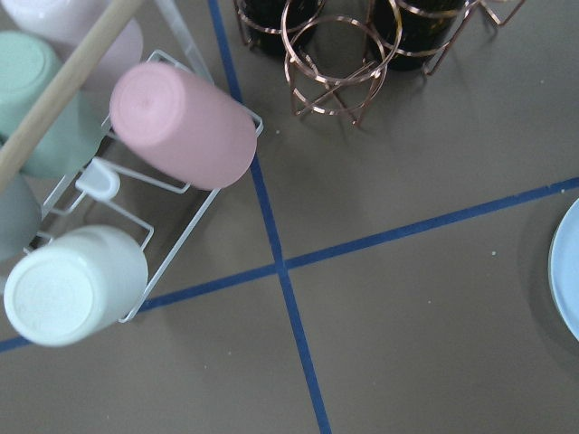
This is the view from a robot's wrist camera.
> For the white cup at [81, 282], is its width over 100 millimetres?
No
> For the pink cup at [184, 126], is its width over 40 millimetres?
Yes
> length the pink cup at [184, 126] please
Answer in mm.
Maybe 116 millimetres.
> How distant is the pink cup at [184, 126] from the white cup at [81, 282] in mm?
111 millimetres or so.
